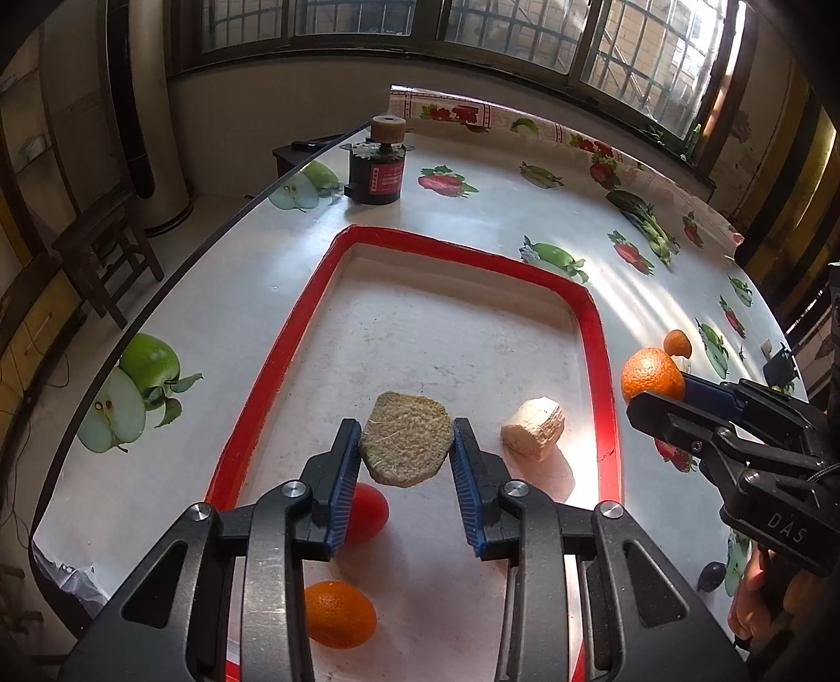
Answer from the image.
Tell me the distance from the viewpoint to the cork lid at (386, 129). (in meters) 0.255m.
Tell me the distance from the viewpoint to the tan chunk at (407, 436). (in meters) 0.103m.
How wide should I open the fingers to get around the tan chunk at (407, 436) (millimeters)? Around 28mm, I'd say.
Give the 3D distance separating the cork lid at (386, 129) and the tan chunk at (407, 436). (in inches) Approximately 10.9in.
